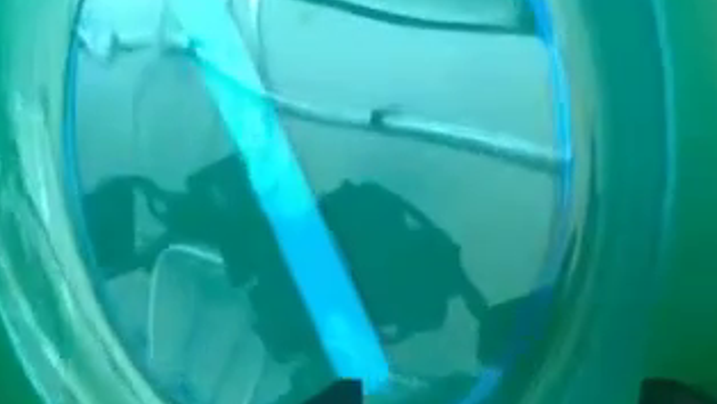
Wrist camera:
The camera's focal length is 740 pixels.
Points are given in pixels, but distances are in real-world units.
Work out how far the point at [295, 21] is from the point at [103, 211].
6.9 centimeters
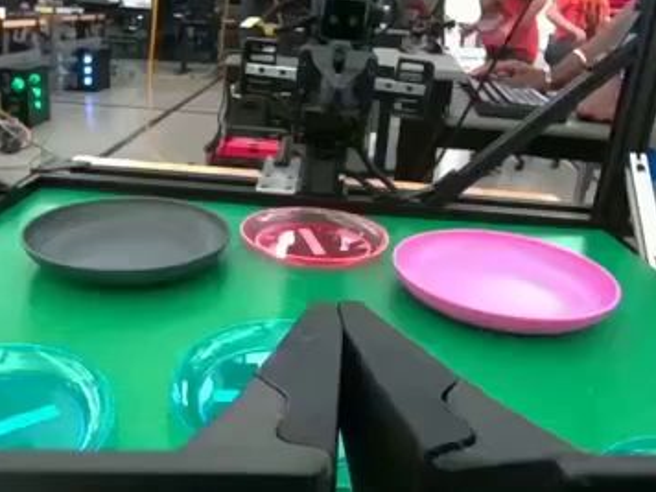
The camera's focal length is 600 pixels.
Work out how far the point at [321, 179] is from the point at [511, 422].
68.6 centimeters
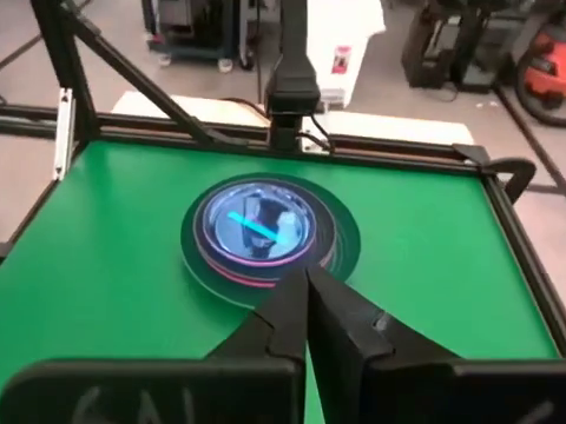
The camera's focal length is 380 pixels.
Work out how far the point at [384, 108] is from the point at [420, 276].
206.0 centimeters
